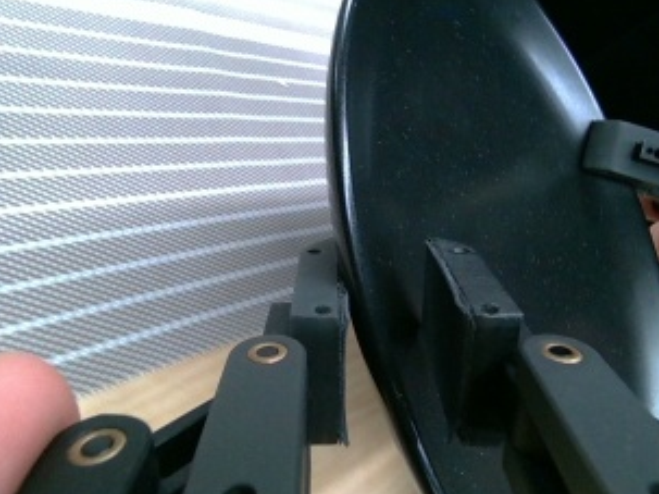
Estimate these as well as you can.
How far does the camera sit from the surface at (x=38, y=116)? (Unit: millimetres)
About 168 mm.
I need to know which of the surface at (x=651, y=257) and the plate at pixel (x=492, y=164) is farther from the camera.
The surface at (x=651, y=257).
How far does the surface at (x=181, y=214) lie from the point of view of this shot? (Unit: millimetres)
About 191 mm.
